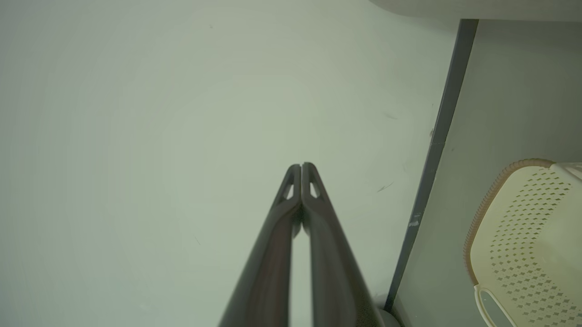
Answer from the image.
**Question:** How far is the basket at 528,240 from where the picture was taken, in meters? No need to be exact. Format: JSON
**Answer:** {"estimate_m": 0.42}

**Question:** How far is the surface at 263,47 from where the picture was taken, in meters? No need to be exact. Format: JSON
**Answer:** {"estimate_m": 0.49}

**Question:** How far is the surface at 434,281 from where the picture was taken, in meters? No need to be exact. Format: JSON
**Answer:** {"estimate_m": 0.81}

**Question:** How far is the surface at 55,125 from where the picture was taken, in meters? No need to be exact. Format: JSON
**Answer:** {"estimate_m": 0.50}

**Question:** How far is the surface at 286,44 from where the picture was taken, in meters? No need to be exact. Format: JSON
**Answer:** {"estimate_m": 0.49}

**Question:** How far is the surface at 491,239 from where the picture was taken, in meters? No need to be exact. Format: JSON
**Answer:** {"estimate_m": 0.43}

